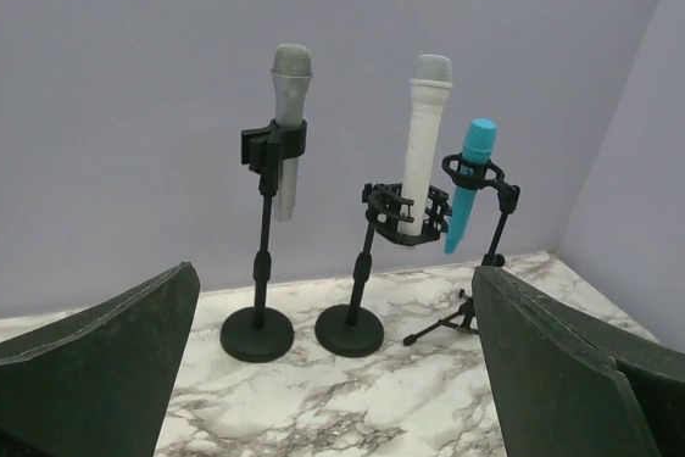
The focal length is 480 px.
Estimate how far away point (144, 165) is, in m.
0.66
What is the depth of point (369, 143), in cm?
78.7
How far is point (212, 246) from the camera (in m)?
0.77
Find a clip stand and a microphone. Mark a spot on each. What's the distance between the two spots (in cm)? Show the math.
Clip stand: pixel (259, 335), depth ≈ 70.3 cm
Microphone: pixel (432, 83), depth ≈ 54.1 cm
Gap in the image plane ≈ 39.8 cm
Depth gap = 70.3 - 54.1 = 16.2 cm
Total distance = √(gap in the image plane² + depth gap²) = √(39.8² + 16.2²) = 43.0 cm
